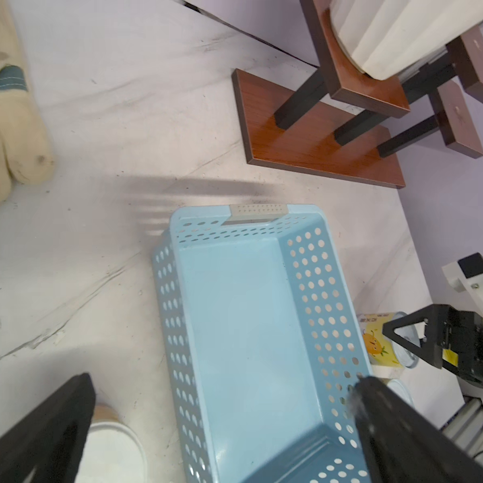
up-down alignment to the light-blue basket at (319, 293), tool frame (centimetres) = down 12.9
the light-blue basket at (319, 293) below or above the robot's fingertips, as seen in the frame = above
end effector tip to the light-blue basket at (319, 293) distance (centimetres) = 28.0
